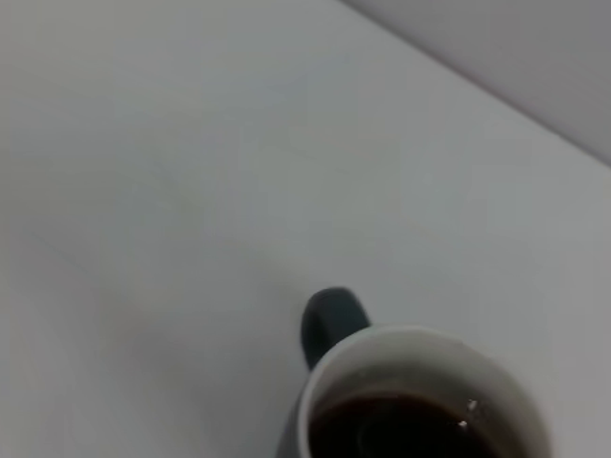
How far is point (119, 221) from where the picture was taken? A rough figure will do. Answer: approx. 401mm
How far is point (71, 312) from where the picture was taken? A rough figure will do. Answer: approx. 366mm
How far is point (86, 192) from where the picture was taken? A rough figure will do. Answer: approx. 411mm
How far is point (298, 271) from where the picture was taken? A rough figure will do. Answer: approx. 391mm
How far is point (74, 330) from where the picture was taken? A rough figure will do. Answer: approx. 361mm
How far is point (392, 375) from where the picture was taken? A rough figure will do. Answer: approx. 296mm
